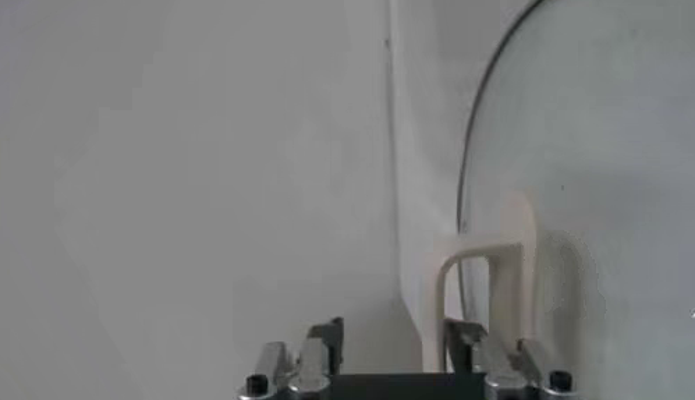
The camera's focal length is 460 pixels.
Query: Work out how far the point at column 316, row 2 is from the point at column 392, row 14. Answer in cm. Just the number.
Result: 8.7
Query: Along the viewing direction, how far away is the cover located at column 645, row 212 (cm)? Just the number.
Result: 15.3
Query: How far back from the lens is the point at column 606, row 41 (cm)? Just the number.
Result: 16.7
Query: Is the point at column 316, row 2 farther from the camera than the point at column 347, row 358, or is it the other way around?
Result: point at column 347, row 358
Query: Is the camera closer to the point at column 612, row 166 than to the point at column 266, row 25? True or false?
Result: True.
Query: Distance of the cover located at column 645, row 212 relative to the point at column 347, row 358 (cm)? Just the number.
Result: 55.7
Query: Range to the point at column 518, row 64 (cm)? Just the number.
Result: 23.5
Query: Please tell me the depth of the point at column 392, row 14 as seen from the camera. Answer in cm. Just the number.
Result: 52.3
